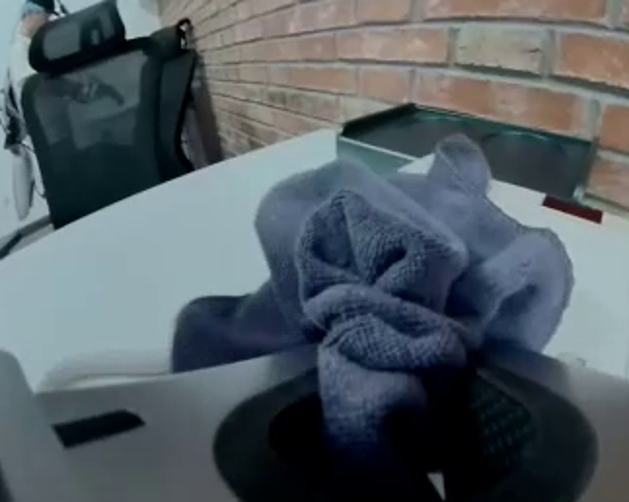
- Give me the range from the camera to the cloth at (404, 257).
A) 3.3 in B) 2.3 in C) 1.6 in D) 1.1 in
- A) 3.3 in
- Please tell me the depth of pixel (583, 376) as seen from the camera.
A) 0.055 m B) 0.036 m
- A) 0.055 m
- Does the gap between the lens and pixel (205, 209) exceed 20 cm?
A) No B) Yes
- B) Yes
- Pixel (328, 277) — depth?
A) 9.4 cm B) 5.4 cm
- A) 9.4 cm
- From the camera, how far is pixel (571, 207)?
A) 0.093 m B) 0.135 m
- B) 0.135 m
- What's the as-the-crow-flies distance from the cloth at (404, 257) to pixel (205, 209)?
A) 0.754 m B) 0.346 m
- B) 0.346 m
